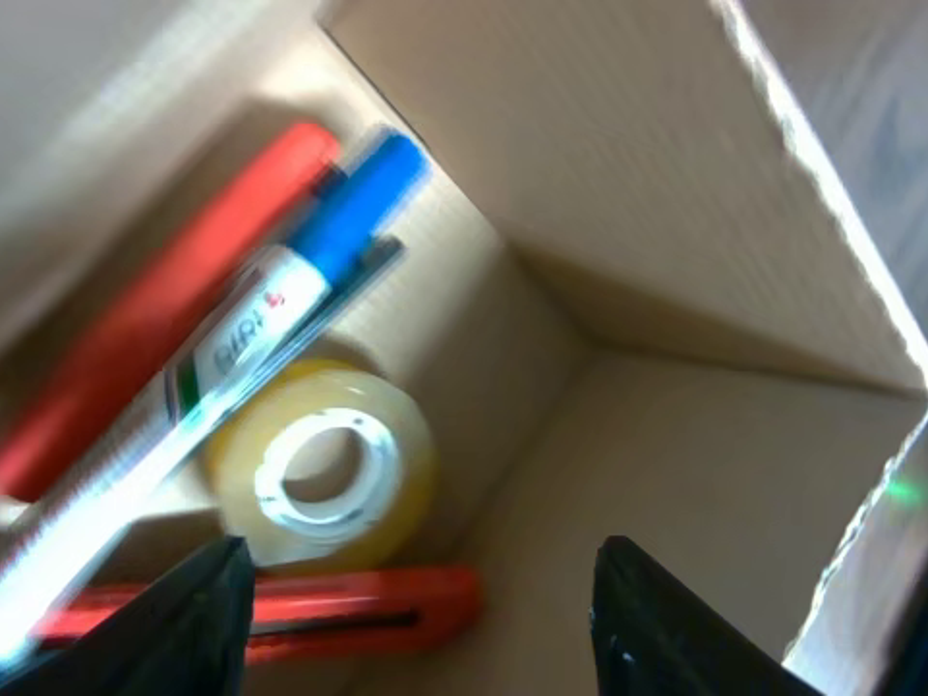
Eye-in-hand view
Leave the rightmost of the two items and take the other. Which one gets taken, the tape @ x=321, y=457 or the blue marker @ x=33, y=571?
The blue marker

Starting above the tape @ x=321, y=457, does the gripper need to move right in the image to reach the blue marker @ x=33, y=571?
No

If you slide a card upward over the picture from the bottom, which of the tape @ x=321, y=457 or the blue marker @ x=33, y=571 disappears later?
The tape

